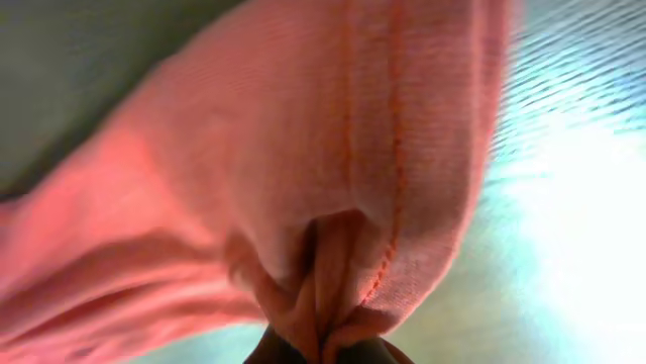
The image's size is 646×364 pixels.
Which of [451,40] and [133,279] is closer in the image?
[451,40]

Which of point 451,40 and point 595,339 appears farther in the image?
point 595,339

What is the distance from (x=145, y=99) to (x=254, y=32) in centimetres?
5.8

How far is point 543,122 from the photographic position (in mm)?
138

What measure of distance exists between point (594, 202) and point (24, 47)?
0.269 m

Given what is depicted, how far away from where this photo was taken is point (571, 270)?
7.24 inches

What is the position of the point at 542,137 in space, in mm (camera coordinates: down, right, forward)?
(-19, 97, 142)

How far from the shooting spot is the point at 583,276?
0.186 meters

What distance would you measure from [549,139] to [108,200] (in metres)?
0.215

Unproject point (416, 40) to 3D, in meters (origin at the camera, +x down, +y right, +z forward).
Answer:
(-0.049, 0.033, 0.113)

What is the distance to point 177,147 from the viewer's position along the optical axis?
5.94 inches

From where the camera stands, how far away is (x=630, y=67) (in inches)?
4.87

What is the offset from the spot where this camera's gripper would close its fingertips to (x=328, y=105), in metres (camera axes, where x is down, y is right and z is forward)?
(-0.064, 0.004, 0.034)

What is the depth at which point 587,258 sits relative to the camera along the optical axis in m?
0.178

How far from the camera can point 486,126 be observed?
137mm

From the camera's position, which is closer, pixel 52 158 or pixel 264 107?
pixel 264 107

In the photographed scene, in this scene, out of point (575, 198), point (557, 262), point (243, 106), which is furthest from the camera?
point (557, 262)

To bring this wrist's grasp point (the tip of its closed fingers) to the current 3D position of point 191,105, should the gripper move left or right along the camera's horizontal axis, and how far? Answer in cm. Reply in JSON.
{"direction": "left", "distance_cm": 5.5}

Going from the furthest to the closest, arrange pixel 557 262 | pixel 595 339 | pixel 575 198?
pixel 595 339 > pixel 557 262 > pixel 575 198

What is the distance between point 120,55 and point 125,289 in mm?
137

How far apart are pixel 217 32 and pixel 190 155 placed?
5.7 centimetres

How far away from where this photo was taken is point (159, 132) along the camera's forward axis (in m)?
0.148

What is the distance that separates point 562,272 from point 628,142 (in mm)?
82

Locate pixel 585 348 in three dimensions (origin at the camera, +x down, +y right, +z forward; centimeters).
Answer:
(11.5, 18.3, 22.3)

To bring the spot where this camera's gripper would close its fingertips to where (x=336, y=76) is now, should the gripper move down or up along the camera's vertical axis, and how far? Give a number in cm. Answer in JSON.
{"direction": "up", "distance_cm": 7.4}

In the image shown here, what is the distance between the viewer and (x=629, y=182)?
0.494 ft

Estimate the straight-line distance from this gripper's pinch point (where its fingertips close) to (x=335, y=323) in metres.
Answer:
0.026
